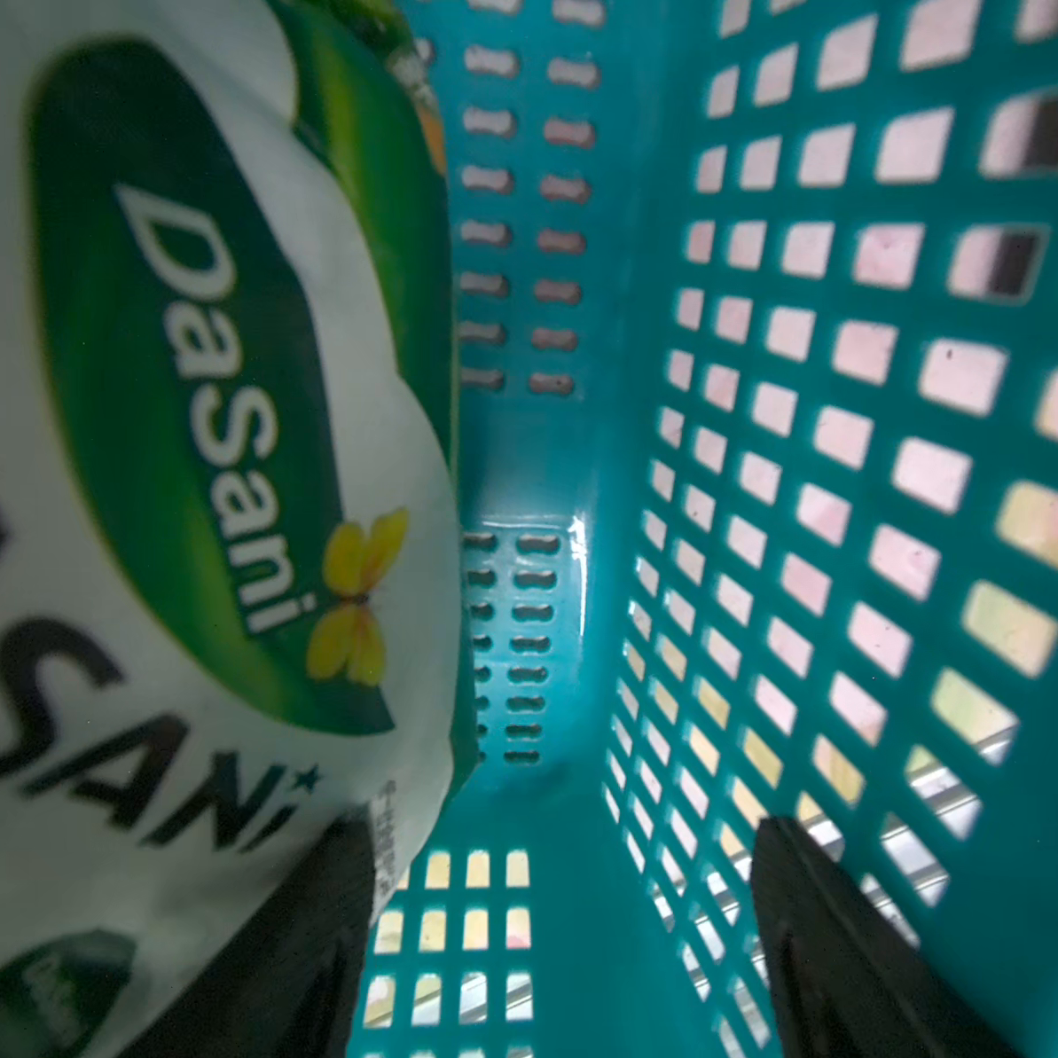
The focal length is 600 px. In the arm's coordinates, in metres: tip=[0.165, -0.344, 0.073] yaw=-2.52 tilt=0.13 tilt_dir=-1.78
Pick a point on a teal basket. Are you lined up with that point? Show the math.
Teal basket: pixel (943, 427)
Where the gripper would land: (528, 527)
Offset right in the image ≈ 0.057 m
Offset up in the image ≈ 0.061 m
Image right, in the arm's axes = (cos(yaw), sin(yaw)) = (cos(-2.52), sin(-2.52)) = (-0.813, -0.582)
Image up, in the arm's axes = (-sin(yaw), cos(yaw)) = (0.582, -0.813)
Move = offset right × image right + offset up × image up = 0.057 × (-0.813, -0.582) + 0.061 × (0.582, -0.813) = (-0.011, -0.083) m
New position = tip + move = (0.165, -0.344) + (-0.011, -0.083) = (0.154, -0.427) m
Distance to move = √((-0.011)² + (-0.083)²) = 0.084 m
Lined up (within 0.02 m)? 0.084 ≥ 0.02, so no
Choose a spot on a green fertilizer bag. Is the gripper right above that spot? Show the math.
Green fertilizer bag: pixel (68, 655)
Where the gripper would land: (528, 527)
Offset right in the image ≈ -0.047 m
Offset up in the image ≈ 0.051 m, after correcting for the viewing angle (in raw pixels, the point is below the landing spot)
Image right, in the arm's axes = (cos(yaw), sin(yaw)) = (cos(-2.52), sin(-2.52)) = (-0.813, -0.582)
Image up, in the arm's axes = (-sin(yaw), cos(yaw)) = (0.582, -0.813)
Move = offset right × image right + offset up × image up = -0.047 × (-0.813, -0.582) + 0.051 × (0.582, -0.813) = (0.068, -0.014) m
New position = tip + move = (0.165, -0.344) + (0.068, -0.014) = (0.233, -0.358) m
Distance to move = √(0.068² + (-0.014)²) = 0.069 m
Lined up (within 0.02 m)? 0.069 ≥ 0.02, so no
